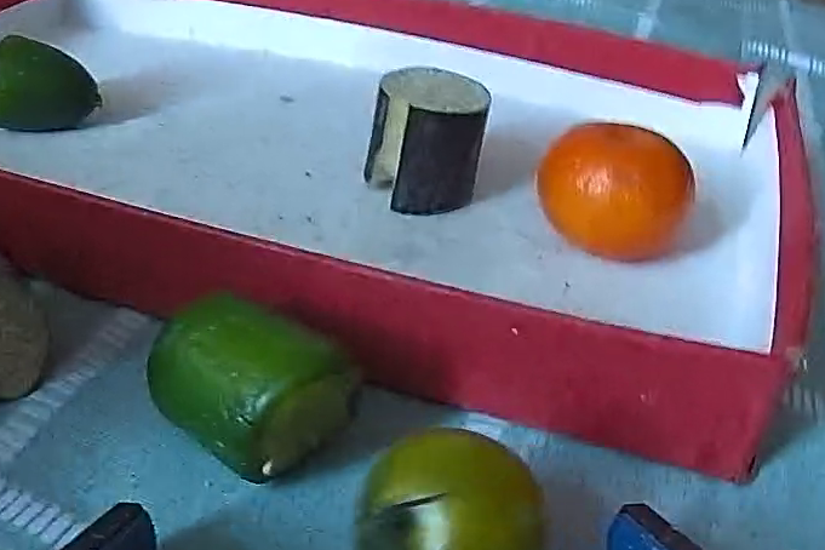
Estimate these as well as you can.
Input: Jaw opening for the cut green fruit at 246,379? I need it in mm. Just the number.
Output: 39
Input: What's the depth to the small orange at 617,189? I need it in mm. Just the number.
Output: 240
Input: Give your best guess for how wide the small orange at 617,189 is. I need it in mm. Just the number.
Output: 43
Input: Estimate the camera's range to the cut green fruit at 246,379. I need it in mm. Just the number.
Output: 163
